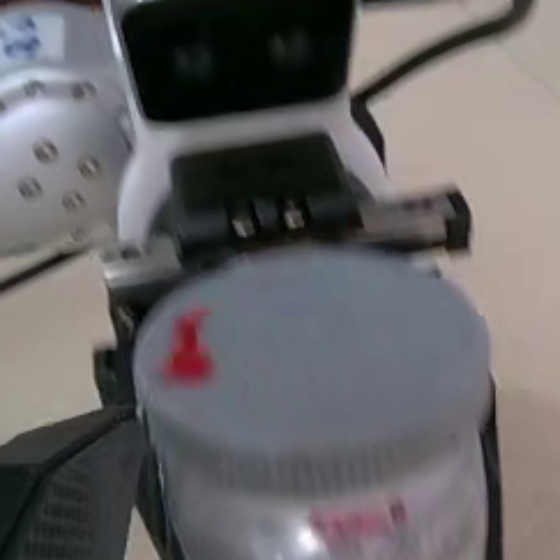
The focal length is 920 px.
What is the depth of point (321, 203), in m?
0.179
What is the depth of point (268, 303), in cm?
12.1
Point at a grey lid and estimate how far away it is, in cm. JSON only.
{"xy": [342, 369], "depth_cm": 11.0}
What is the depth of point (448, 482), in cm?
10.9
